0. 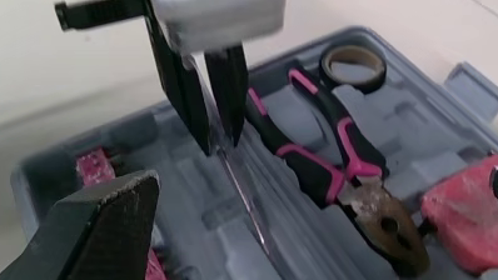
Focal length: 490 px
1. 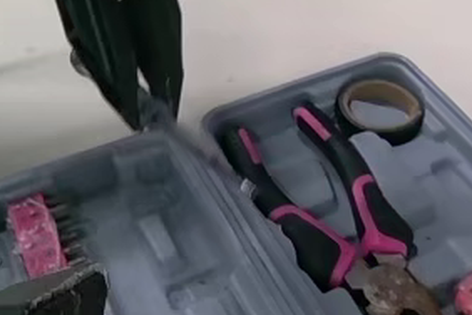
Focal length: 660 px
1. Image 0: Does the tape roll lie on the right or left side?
right
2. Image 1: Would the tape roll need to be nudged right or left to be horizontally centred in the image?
left
